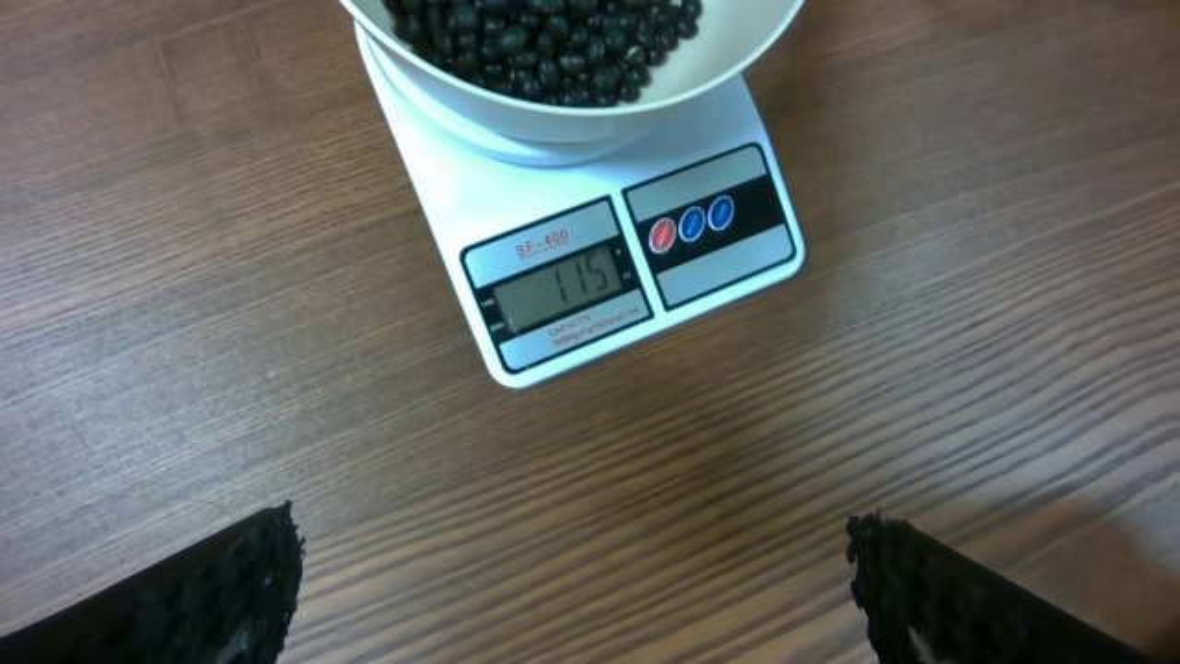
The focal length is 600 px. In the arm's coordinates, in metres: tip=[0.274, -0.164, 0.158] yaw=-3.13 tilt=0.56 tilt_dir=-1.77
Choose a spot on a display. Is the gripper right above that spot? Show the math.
Display: pixel (576, 283)
Spot straight below the gripper: (538, 445)
Gap right in the picture ≈ 0.014 m
Gap up in the picture ≈ 0.069 m
Picture right, in the arm's axes = (cos(yaw), sin(yaw)) = (cos(-3.13), sin(-3.13)) = (-1.000, -0.012)
Picture up, in the arm's axes = (-sin(yaw), cos(yaw)) = (0.012, -1.000)
Move = gap right × picture right + gap up × picture up = 0.014 × (-1.000, -0.012) + 0.069 × (0.012, -1.000) = (-0.013, -0.069) m
Target = tip + move = (0.274, -0.164) + (-0.013, -0.069) = (0.261, -0.233) m
Length of the move = √((-0.013)² + (-0.069)²) = 0.070 m
Lined up (within 0.02 m)? 0.070 ≥ 0.02, so no
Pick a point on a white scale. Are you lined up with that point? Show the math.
White scale: pixel (603, 248)
Spot straight below the gripper: (538, 445)
Gap right in the picture ≈ 0.026 m
Gap up in the picture ≈ 0.085 m
Picture right, in the arm's axes = (cos(yaw), sin(yaw)) = (cos(-3.13), sin(-3.13)) = (-1.000, -0.012)
Picture up, in the arm's axes = (-sin(yaw), cos(yaw)) = (0.012, -1.000)
Move = gap right × picture right + gap up × picture up = 0.026 × (-1.000, -0.012) + 0.085 × (0.012, -1.000) = (-0.025, -0.085) m
Target = tip + move = (0.274, -0.164) + (-0.025, -0.085) = (0.249, -0.249) m
Length of the move = √((-0.025)² + (-0.085)²) = 0.089 m
Lined up (within 0.02 m)? 0.089 ≥ 0.02, so no
